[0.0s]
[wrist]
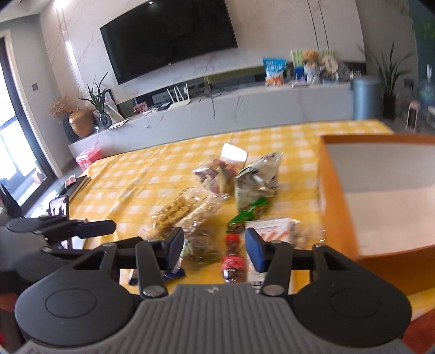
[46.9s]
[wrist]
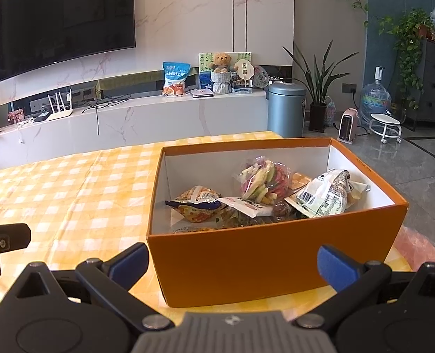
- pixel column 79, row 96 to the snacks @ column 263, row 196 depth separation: 1.31 m
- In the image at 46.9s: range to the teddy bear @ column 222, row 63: 1.75 m
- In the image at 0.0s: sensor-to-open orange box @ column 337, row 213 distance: 0.18 m
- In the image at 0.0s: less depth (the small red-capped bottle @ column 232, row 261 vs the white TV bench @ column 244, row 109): the small red-capped bottle
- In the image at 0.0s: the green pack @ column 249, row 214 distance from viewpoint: 0.32 m
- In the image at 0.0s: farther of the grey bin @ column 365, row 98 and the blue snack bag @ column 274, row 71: the blue snack bag
